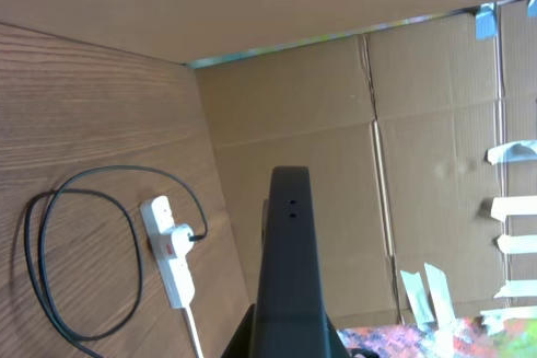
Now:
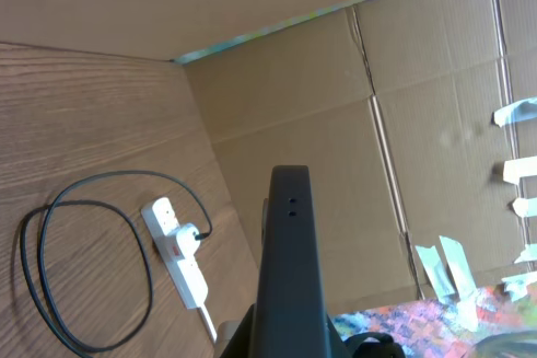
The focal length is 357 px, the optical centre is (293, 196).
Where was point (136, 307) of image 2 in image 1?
[124, 300]
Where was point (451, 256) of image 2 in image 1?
[433, 284]
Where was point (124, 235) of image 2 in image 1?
[121, 229]
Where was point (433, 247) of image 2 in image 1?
[417, 274]
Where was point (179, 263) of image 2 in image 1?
[171, 262]
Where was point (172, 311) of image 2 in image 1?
[158, 308]
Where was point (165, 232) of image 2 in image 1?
[161, 230]
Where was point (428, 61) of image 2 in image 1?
[430, 95]
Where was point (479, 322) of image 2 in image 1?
[455, 352]
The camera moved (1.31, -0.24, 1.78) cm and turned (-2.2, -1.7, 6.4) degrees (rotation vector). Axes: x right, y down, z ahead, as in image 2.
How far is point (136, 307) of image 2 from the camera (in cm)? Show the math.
In image 1: (124, 300)
Lens distortion: small
Without the rotation = (124, 300) rotated by (2.2, 1.7, -6.4) degrees = (150, 301)
Disparity in x = 150 - 136 = 14 px
Pixels from centre = 150 - 293 = -143 px
Depth = (focal length * move right - pixels from centre * move ahead) / disparity = (357 * 1.31 - (-143) * 1.78) / 14 = (467.67 - (-254.54)) / 14 = 722.21 / 14 = 51.6 cm
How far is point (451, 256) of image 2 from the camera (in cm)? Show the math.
In image 1: (433, 284)
Lens distortion: small
Without the rotation = (433, 284) rotated by (2.2, 1.7, -6.4) degrees = (452, 254)
Disparity in y = 254 - 256 = -2 px, too small to triangulate
Depth ~ 97.8 cm
